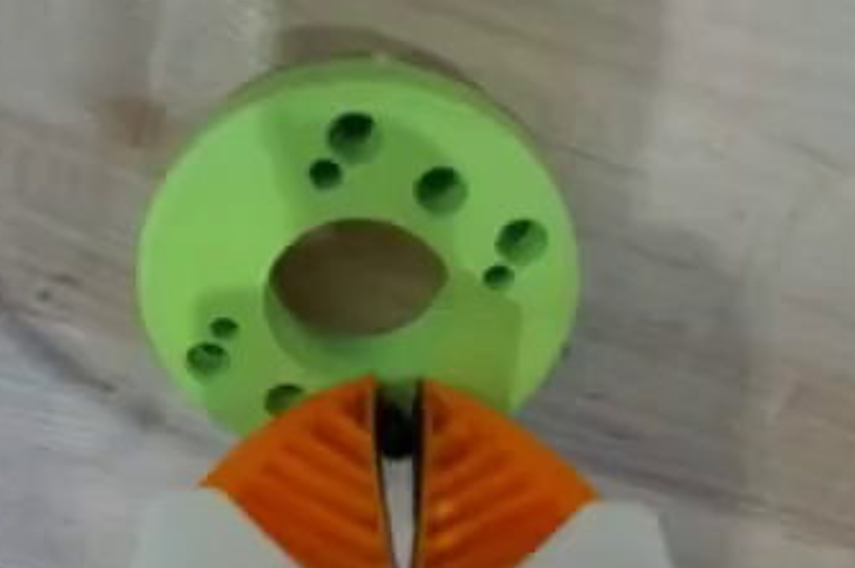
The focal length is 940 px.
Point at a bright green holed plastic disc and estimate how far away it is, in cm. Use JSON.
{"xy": [357, 139], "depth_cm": 17.5}
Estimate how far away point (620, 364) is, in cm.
22.3
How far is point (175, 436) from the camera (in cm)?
23.1
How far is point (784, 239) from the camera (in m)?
0.21
